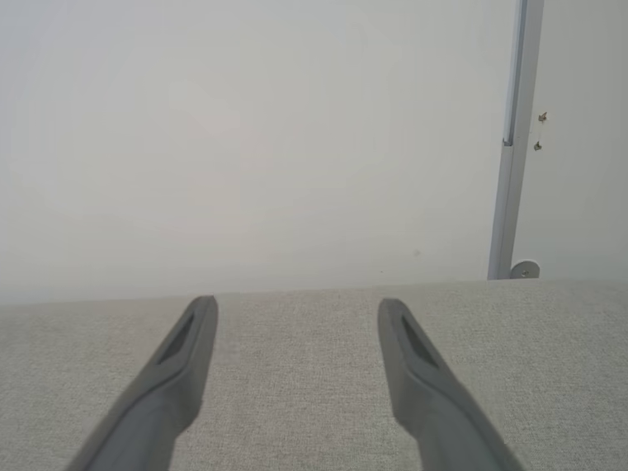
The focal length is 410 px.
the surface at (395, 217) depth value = 22.7 in
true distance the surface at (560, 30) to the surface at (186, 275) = 23.5 in
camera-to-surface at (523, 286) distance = 16.5 in
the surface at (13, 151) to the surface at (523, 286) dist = 25.7 in
